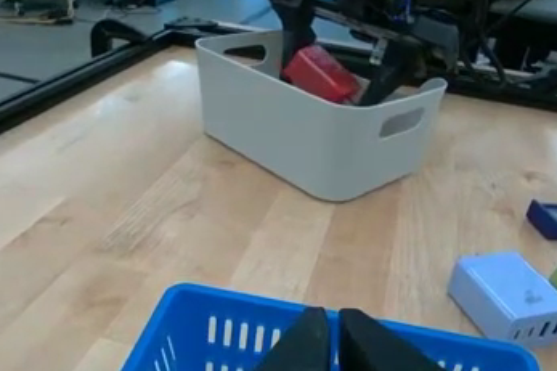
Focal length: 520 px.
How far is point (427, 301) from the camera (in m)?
0.332
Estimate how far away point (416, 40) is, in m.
0.412
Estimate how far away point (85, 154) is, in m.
0.446
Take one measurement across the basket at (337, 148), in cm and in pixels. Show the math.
Real size ≈ 20.9 cm
Opposite edges: (199, 85), (422, 151)
Size in the image = √((422 − 199)² + (151 − 85)²) = 233 px
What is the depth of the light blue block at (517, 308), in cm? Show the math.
Real size ≈ 7.0 cm
Opposite edges: (463, 257), (553, 342)
Size in the image = √((553 − 463)² + (342 − 257)²) = 124 px
Depth = focal length × real size ÷ size in the image = 520 × 7.0 ÷ 124 = 29.4 cm
